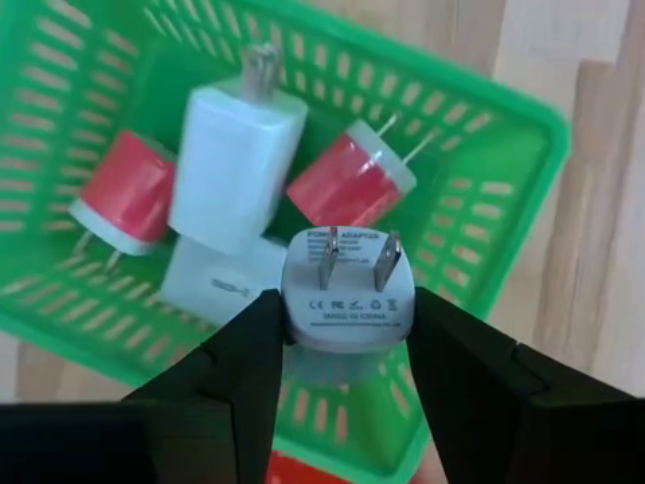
Of the two upright gridlines in a rule-of-thirds overlay, which one, right or left, is more distant from the green basket at column 32, row 121?
right
To find the green basket at column 32, row 121 in a copy of this photo rotated 180 degrees, should you look on the left or right?
right
